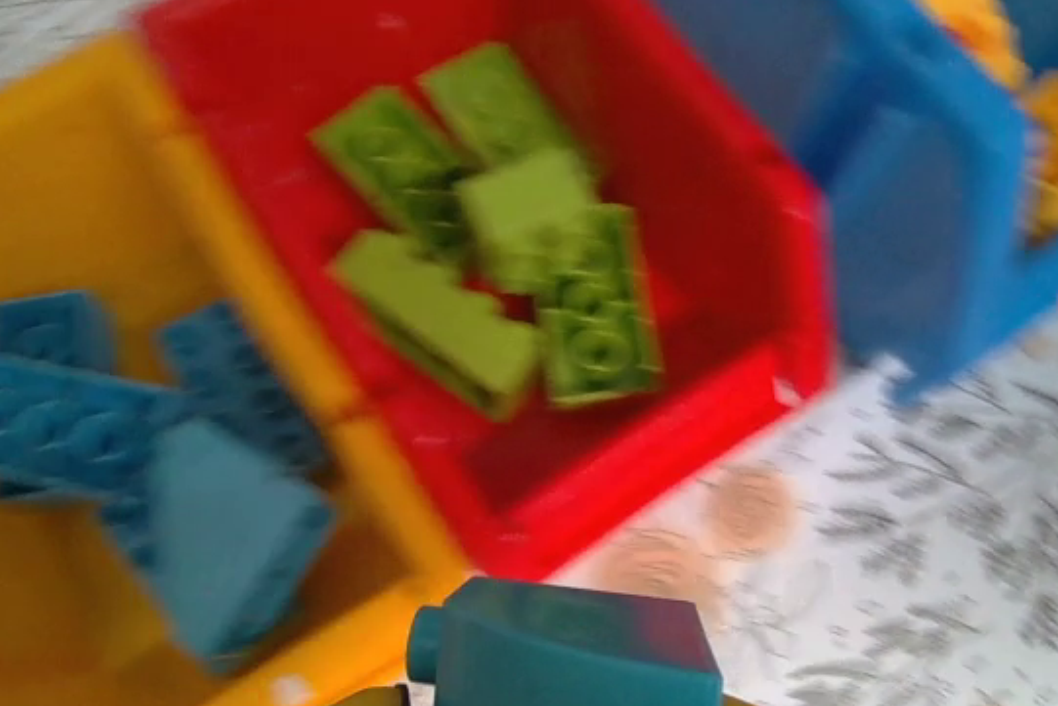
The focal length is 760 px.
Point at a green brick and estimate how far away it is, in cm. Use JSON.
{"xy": [382, 145], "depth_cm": 24.8}
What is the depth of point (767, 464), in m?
0.25
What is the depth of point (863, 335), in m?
0.24
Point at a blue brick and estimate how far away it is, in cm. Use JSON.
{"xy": [243, 530], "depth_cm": 18.7}
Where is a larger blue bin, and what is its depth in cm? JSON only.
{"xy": [900, 126], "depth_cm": 16.8}
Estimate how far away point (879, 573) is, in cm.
24.5
